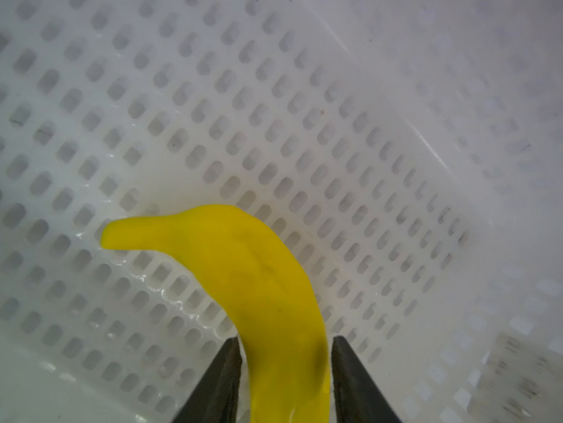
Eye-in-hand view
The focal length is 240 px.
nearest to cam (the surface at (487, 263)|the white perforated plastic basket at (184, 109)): The white perforated plastic basket at (184, 109).
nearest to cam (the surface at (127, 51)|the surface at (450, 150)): The surface at (127, 51).
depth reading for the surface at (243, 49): 0.099 m.
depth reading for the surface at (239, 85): 0.100 m.
